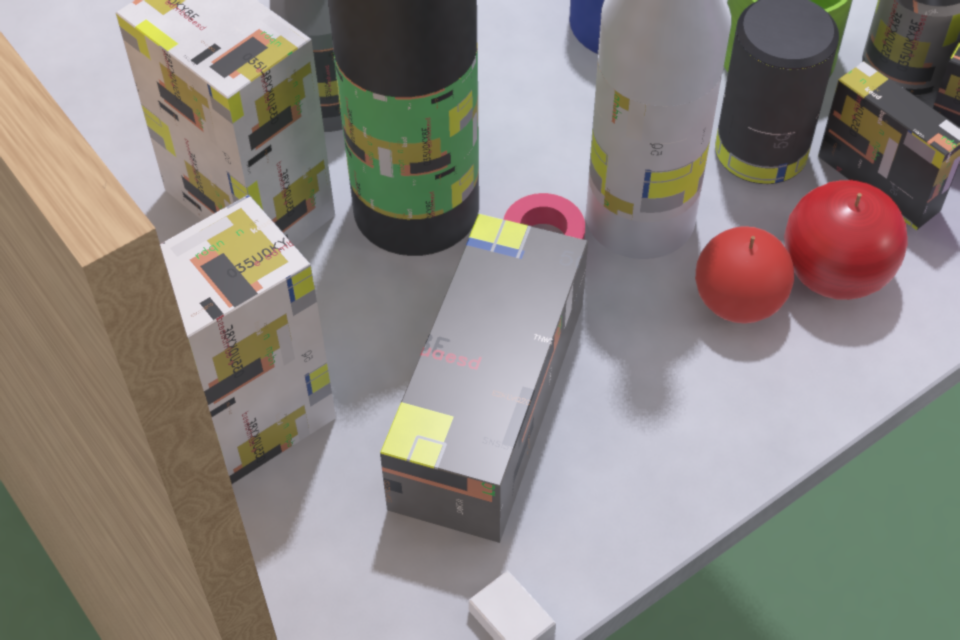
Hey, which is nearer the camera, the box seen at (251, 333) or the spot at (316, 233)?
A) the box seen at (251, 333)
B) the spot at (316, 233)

A

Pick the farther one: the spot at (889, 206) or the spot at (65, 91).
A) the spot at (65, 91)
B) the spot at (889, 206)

A

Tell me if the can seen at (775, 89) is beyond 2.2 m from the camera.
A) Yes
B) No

B

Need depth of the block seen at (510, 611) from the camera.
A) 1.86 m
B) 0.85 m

B

